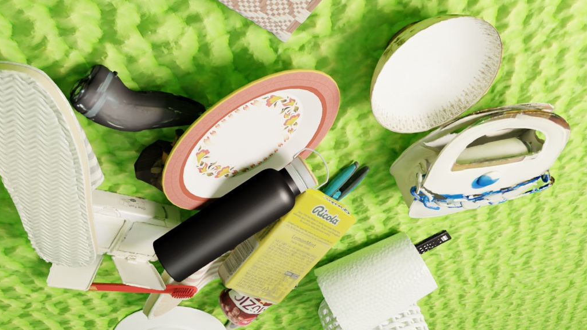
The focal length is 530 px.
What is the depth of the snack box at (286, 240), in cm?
74.1
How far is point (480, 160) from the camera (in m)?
0.622
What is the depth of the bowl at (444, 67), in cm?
58.0
